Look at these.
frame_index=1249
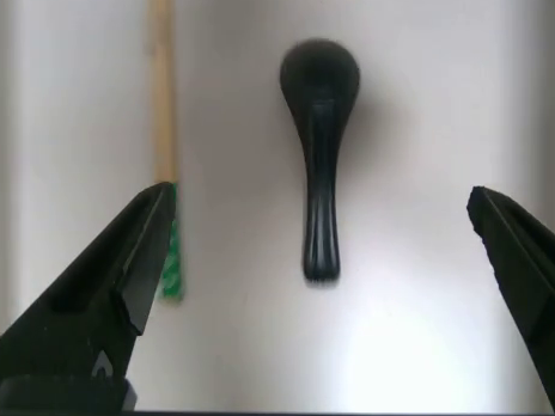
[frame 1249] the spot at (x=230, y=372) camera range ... 26.9cm
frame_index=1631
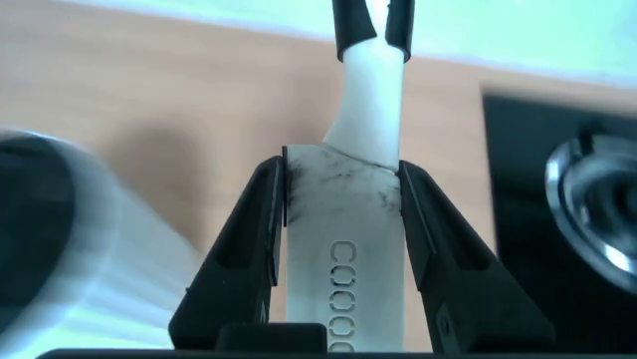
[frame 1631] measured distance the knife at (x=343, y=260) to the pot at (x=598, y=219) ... 39.7cm
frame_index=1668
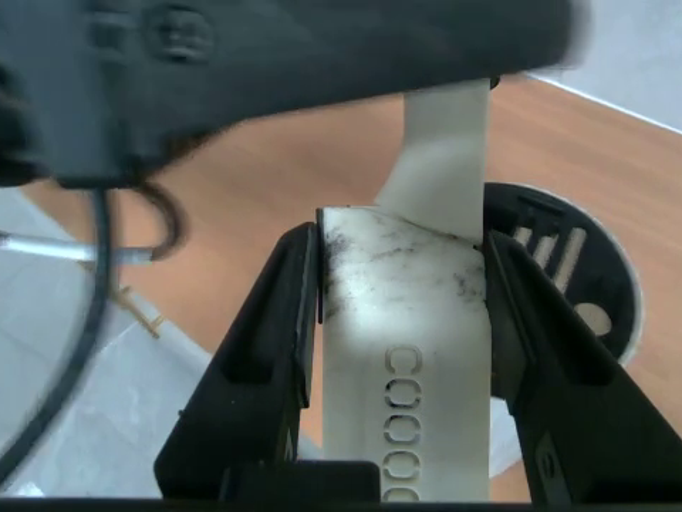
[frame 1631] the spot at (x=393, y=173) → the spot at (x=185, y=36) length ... 57.0cm
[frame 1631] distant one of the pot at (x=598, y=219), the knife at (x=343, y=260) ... the pot
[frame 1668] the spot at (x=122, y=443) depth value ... 121.8cm
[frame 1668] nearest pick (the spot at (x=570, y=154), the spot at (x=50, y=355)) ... the spot at (x=570, y=154)
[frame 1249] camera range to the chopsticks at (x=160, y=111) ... 26.0cm
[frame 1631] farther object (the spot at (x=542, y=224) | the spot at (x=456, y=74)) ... the spot at (x=456, y=74)
